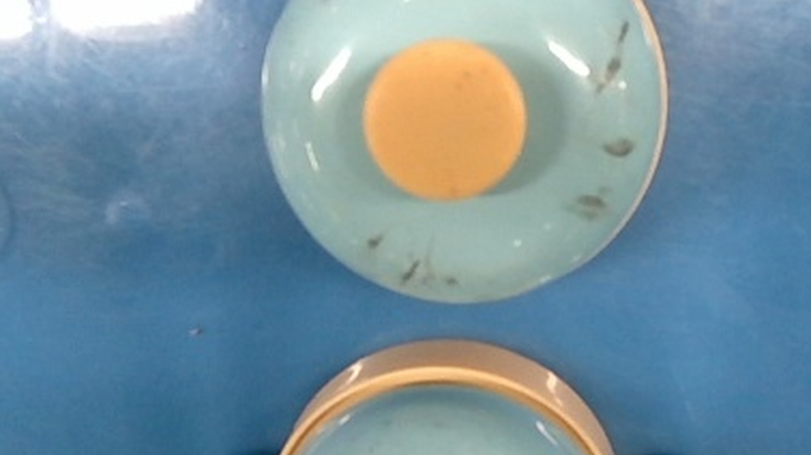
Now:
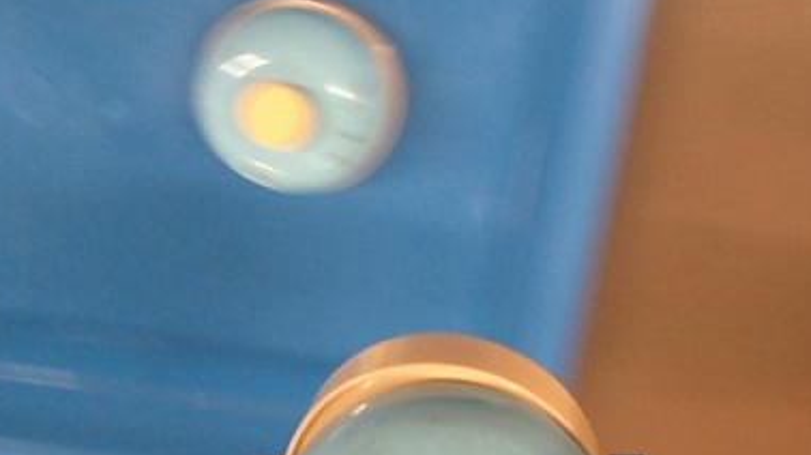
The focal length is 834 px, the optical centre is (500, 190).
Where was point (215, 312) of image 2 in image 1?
out of view
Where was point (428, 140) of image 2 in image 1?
[721, 152]
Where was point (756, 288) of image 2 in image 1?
out of view
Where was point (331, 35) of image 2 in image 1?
out of view
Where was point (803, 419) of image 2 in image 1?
out of view
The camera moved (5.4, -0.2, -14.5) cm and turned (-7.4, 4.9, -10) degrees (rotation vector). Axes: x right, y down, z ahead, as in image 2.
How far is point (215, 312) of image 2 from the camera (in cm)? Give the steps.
Same point in image 1: out of view, so can't triangulate
Depth by eye ≈ 31.1 cm
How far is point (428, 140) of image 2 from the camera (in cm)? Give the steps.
Same point in image 1: (721, 152)
Lens distortion: small
With the camera's turn undone = (721, 152) rotated by (7.4, -4.9, 10) degrees = (661, 78)
Disparity in x = 661 − 428 = 233 px
Pixels from centre = 661 − 500 = 161 px
Depth = (focal length × move right − pixels from centre × move ahead) / disparity = (834 × 5.4 − 161 × (-14.5)) / 233 = (4503.6 − (-2334.5)) / 233 = 6838.1 / 233 = 29.3 cm
